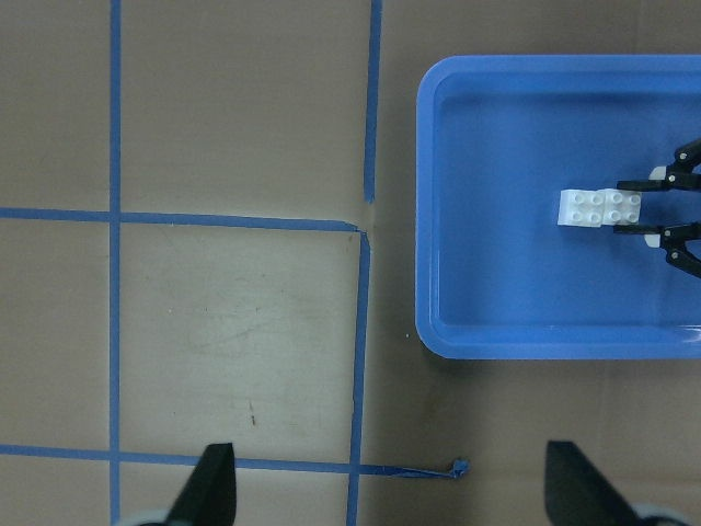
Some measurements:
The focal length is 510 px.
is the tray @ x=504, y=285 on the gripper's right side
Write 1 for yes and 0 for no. 1
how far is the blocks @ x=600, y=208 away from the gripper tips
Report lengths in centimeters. about 37.6 cm
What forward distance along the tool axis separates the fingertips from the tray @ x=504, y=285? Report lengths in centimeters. about 32.6 cm
